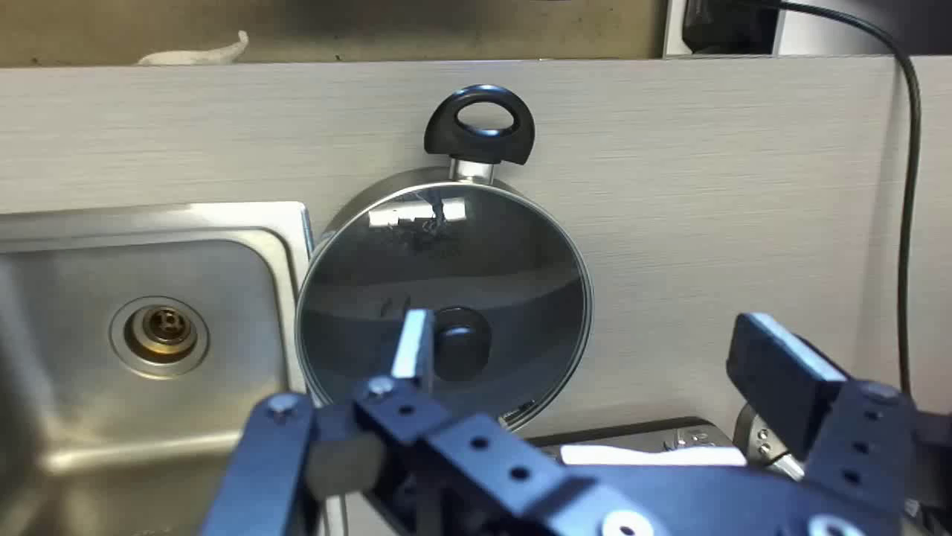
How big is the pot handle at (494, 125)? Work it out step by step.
Actual size ≈ 7.9 cm
Endpoints: (431, 116), (534, 131)
Apparent size = √((534 − 431)² + (131 − 116)²) = 104 px
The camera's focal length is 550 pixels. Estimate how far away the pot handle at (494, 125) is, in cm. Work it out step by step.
Depth = focal length × actual size ÷ apparent size = 550 × 7.9 ÷ 104 = 41.8 cm
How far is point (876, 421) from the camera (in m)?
0.101
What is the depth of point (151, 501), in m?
0.709
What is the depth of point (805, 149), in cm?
59.8
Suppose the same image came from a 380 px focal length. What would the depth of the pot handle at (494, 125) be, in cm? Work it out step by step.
Depth = focal length × actual size ÷ apparent size = 380 × 7.9 ÷ 104 = 28.9 cm
